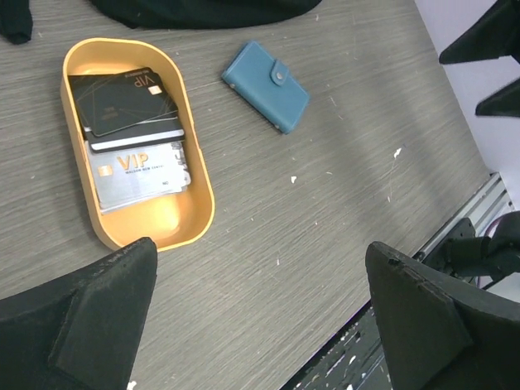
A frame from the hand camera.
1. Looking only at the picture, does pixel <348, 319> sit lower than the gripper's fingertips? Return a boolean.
true
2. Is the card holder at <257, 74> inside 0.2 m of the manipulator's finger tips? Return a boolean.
false
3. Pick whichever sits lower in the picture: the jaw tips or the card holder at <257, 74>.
the jaw tips
